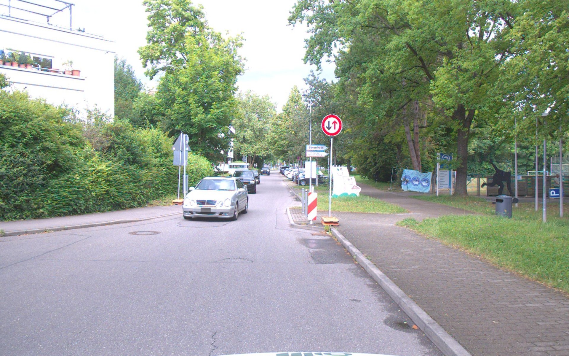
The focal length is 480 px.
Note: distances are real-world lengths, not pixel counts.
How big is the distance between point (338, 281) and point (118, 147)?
42.5 feet

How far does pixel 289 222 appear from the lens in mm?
14777

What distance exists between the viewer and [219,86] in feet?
116

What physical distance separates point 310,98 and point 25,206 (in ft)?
63.9

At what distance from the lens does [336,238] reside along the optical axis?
1130 cm

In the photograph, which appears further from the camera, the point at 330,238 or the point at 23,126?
the point at 23,126

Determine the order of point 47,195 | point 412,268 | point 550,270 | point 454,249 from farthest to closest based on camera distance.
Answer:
point 47,195 → point 454,249 → point 412,268 → point 550,270

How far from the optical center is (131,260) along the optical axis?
837 cm

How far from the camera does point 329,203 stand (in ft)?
75.7

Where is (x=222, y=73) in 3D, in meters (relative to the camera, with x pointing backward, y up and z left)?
(-38.12, 7.70, 5.29)

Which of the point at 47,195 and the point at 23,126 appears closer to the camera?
the point at 23,126

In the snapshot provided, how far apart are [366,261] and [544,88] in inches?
489

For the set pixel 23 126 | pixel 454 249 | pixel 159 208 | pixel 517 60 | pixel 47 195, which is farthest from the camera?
pixel 159 208

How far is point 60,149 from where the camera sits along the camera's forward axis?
14.4 m

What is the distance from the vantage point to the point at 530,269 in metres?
6.66

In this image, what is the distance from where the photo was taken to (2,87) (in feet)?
47.9

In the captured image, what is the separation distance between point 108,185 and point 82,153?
1318 millimetres

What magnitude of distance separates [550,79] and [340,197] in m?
11.3

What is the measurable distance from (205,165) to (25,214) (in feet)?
58.0

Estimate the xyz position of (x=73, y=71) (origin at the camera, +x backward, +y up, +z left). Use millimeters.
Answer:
(-22838, 4728, 10279)

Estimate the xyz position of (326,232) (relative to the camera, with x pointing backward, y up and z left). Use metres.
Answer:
(-12.73, -1.44, -1.00)

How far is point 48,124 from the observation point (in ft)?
45.7

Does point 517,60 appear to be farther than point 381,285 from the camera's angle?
Yes
